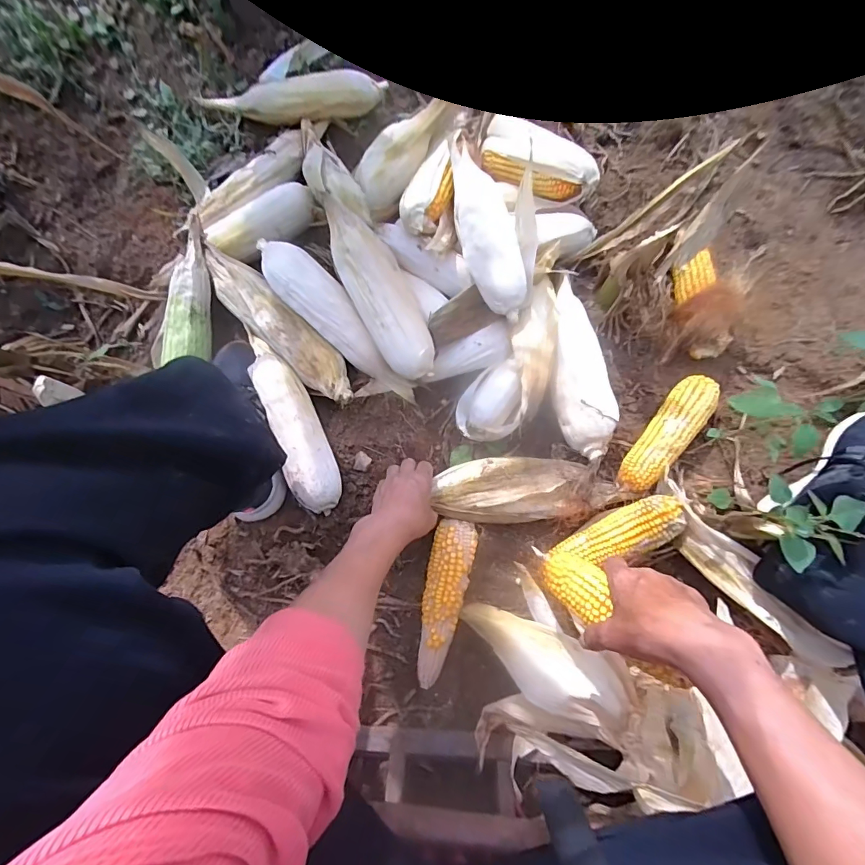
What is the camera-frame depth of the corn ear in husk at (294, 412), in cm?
58.2
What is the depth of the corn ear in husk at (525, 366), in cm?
59.8
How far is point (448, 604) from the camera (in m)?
0.539
